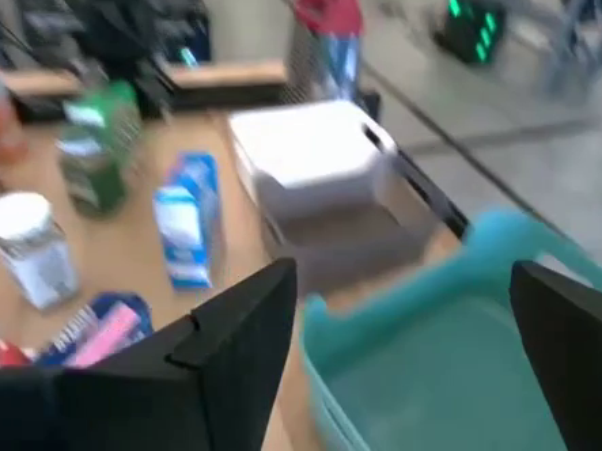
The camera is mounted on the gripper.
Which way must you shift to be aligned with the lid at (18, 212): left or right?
left
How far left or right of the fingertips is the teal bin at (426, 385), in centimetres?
4.3 to the right
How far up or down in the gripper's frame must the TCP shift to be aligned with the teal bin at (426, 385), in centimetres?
24.8 down
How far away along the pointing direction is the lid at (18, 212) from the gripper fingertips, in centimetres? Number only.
24.2
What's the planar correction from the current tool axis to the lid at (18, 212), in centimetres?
30.2 to the left; 7.9 down
